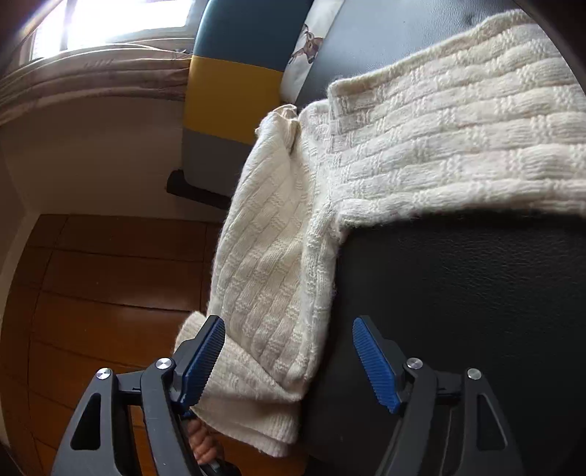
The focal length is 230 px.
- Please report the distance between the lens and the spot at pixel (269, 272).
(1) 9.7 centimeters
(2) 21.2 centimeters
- 2
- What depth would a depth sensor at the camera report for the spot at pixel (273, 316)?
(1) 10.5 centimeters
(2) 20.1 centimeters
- 2
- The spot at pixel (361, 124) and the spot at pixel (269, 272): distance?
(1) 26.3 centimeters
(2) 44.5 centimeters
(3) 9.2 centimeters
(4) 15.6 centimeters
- 4
